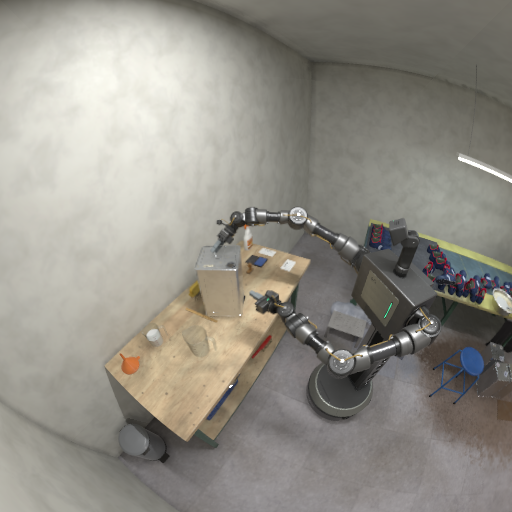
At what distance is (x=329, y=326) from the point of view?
81.15 inches

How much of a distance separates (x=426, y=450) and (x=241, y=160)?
293.6cm

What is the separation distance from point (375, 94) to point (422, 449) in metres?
3.897

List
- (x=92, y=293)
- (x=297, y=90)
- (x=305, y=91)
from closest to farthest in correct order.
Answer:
(x=92, y=293) < (x=297, y=90) < (x=305, y=91)

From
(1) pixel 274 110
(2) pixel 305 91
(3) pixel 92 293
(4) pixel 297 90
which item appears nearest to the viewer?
(3) pixel 92 293

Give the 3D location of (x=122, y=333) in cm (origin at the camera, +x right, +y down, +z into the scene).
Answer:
(-76.7, 44.5, 110.3)

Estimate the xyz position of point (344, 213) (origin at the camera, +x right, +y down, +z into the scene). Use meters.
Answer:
(1.383, -0.664, 3.340)

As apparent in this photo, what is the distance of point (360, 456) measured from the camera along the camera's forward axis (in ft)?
3.791

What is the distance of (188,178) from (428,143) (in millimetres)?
2972

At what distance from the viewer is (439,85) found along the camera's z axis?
160.4 cm

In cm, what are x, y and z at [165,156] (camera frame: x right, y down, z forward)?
(-48.2, -53.0, 107.0)

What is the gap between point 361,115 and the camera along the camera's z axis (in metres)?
2.422

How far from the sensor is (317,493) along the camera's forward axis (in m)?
0.959

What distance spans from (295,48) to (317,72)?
0.762 metres

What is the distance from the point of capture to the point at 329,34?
1239 mm

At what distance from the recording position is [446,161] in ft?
6.871

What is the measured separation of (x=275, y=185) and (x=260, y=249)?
0.856 metres

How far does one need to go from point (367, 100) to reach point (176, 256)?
2.975 m

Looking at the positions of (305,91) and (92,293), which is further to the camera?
(305,91)

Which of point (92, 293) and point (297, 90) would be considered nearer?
point (92, 293)

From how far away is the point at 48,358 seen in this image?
680 millimetres

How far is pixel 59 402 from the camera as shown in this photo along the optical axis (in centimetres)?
71.5
